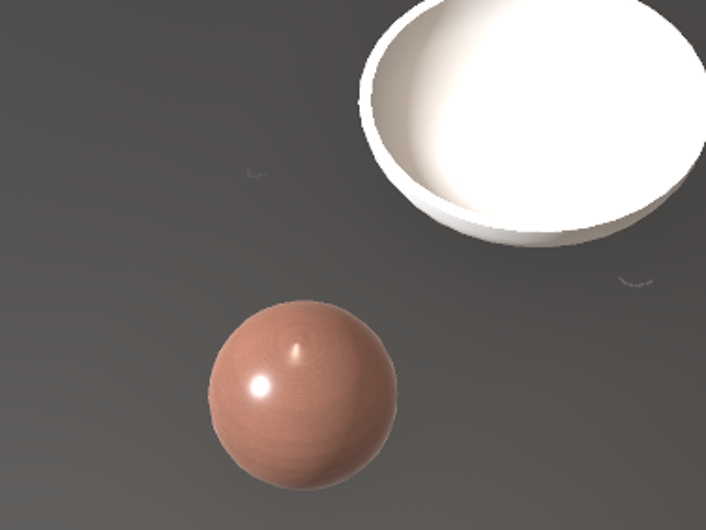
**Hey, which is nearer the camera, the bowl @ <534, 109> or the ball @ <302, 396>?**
the ball

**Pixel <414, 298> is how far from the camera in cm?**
47.0 centimetres

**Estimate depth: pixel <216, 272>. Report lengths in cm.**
47.8 centimetres

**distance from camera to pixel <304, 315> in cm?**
41.6 centimetres

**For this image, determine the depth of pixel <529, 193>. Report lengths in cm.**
48.4 centimetres

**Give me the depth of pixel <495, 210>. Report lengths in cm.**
48.1 centimetres

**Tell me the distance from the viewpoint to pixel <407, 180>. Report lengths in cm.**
46.1 centimetres

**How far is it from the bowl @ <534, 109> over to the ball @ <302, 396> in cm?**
13.4 centimetres

